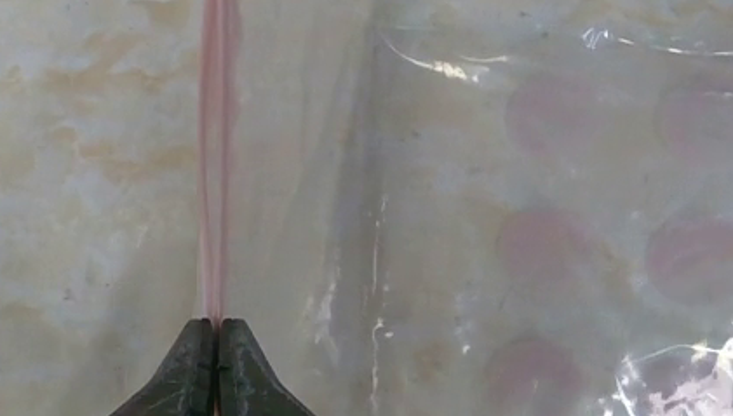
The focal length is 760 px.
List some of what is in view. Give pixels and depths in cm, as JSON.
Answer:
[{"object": "pinkish zipper", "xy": [211, 157], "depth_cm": 26.2}]

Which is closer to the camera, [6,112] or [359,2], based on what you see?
[359,2]

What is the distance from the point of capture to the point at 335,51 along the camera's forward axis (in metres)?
0.258

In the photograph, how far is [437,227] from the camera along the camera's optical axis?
0.806ft

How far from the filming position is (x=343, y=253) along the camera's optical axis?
0.250 metres

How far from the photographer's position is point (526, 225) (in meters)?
0.241

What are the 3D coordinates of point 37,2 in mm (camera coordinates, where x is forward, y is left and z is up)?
(283, 130, 82)

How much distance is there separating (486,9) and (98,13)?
14.2cm

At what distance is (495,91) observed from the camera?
247mm

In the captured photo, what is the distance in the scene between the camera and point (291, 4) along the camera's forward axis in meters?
0.263

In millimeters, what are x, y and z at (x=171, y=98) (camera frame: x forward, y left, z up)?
(268, 71, 40)

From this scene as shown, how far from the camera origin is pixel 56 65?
0.914 ft

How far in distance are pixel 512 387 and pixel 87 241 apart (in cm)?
15.6

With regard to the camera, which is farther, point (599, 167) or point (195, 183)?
point (195, 183)

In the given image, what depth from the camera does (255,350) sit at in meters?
0.124

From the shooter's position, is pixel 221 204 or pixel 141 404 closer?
pixel 141 404

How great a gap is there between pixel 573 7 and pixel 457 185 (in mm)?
64

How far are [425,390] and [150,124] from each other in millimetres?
134
